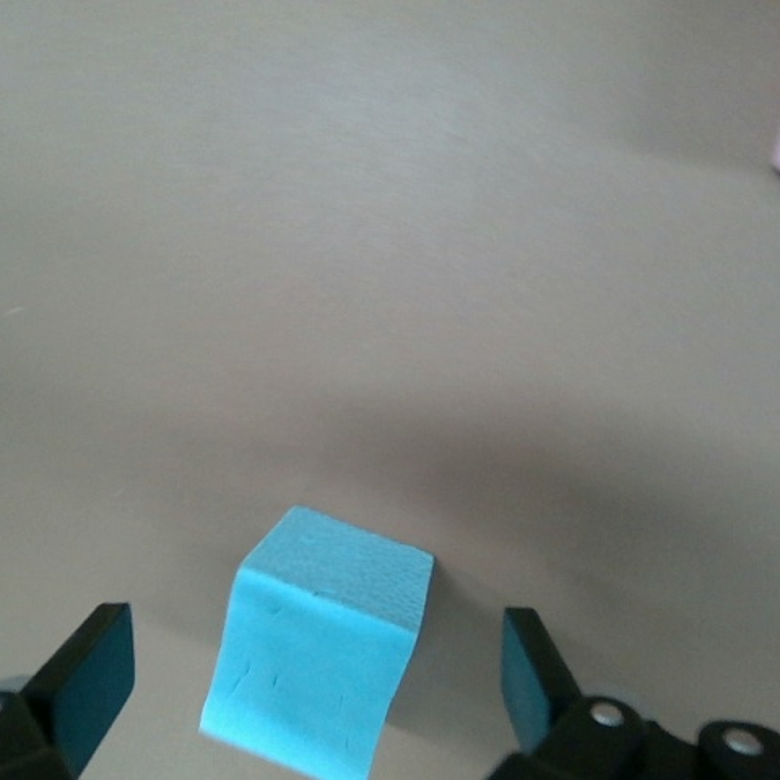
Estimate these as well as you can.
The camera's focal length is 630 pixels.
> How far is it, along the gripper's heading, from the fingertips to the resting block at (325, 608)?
0.033 meters
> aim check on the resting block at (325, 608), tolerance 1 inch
yes
